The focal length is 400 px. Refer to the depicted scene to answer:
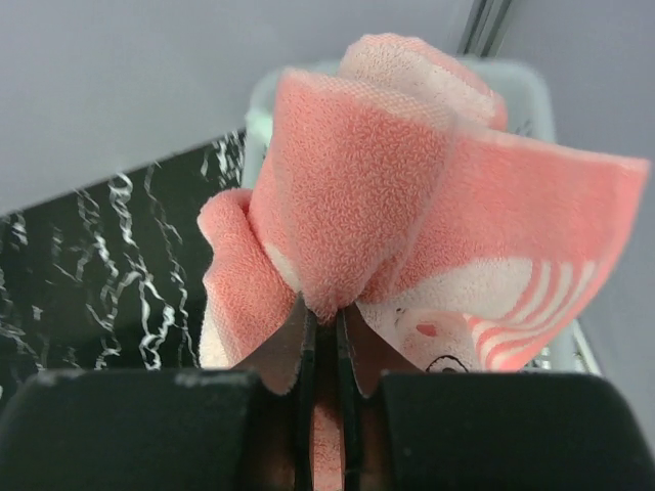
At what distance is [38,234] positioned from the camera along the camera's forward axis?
476 millimetres

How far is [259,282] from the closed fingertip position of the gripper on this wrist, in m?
0.027

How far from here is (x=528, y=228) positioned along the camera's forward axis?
0.494 feet

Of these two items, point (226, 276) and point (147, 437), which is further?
point (226, 276)

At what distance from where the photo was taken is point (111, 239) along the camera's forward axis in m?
0.466

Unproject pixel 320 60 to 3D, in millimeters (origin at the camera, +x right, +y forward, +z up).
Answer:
(-11, 399, 189)

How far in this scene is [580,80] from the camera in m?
0.319

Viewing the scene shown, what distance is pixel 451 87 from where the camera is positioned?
0.485 feet

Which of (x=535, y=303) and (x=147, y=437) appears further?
(x=535, y=303)

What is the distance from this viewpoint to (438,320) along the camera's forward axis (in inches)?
6.18

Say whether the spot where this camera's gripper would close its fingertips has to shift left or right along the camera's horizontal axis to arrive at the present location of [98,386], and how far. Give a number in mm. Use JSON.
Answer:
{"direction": "left", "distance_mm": 18}

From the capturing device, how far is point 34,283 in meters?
0.464

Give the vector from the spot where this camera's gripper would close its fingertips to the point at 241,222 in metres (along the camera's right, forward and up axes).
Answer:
(-0.033, 0.003, 0.030)

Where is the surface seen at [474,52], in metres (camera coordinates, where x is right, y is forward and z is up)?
(0.153, 0.425, 0.211)

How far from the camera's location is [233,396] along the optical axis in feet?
0.109

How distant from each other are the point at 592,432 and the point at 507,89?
0.391 metres

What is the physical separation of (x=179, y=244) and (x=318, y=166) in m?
0.374

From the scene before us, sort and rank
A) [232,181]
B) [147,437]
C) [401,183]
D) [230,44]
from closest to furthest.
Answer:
[147,437]
[401,183]
[230,44]
[232,181]

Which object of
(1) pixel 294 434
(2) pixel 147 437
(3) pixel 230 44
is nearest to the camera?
(2) pixel 147 437

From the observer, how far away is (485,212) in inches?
5.72

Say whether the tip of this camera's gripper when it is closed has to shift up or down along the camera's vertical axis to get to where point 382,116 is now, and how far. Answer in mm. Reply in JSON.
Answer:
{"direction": "up", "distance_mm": 60}

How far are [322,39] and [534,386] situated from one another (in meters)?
0.399

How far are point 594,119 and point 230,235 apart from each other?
1.043 ft

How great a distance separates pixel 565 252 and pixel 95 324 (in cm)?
46.9

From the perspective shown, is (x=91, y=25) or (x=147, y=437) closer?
(x=147, y=437)

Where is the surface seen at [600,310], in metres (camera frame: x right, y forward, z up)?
(0.269, 0.396, -0.061)

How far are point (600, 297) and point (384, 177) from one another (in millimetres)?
371
